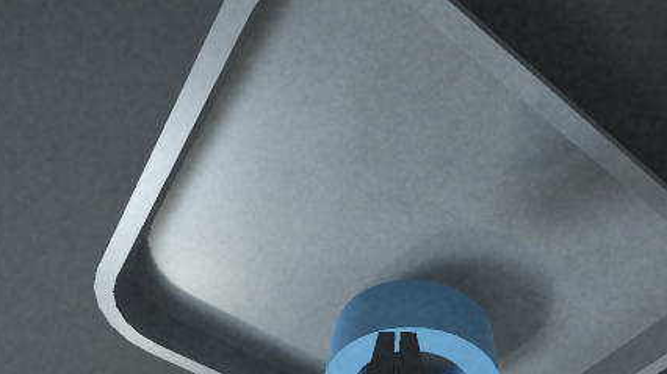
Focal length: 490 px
sideways offset the roll of tape at pixel (439, 332) vs gripper
In cm, please. Roughly is fine. Say it as you would aloud.
Right: one centimetre.

How far is it from the fingertips to the tray at pixel (401, 190)? In cm, please. Roughly is fine. Say it as you would aloud.
Four centimetres.

Distance from the end of the fingers to the surface at (21, 166), please. In cm, please. Roughly is fine. Say it as you would aloud.
Ten centimetres.

Quick one: is the surface at (229, 370) leftward of the tool tip? Return a boolean.
True

tcp to the roll of tape at pixel (439, 332) along the approach axis, how far
In cm, please. Roughly is fine. Say it as you would aloud.
Two centimetres.

